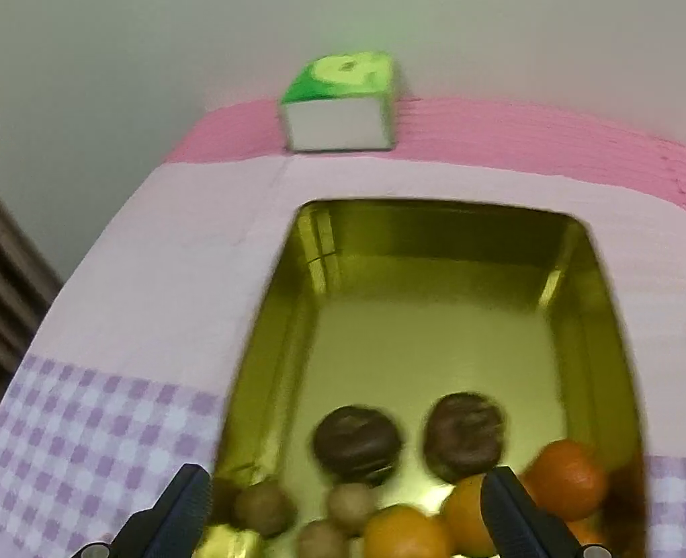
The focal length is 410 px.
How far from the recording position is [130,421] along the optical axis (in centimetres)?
21.3

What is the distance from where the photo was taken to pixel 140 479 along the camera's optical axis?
187 mm

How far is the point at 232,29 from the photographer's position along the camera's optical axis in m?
0.42

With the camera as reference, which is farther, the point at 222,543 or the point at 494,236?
the point at 494,236

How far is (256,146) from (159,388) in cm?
27.5

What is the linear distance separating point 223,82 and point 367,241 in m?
0.36

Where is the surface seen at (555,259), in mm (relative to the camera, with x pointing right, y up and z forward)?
(136, 18, 242)

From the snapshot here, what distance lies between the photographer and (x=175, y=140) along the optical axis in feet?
1.83

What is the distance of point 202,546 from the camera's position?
0.403ft

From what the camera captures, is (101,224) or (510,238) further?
(101,224)

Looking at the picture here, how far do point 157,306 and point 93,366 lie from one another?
6.3 centimetres

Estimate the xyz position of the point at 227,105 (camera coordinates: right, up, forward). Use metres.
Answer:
(-0.150, 0.236, 0.503)

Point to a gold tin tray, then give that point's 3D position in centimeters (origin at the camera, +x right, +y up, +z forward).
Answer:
[598,319], at (13.4, -1.5, 18.7)

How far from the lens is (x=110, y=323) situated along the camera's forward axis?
270 millimetres

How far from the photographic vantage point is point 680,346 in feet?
0.66

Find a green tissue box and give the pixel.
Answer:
(343, 105)

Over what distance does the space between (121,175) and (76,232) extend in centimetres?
25.6

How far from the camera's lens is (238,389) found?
0.17m

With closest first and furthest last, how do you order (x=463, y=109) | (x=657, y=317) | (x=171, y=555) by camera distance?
(x=171, y=555) → (x=657, y=317) → (x=463, y=109)
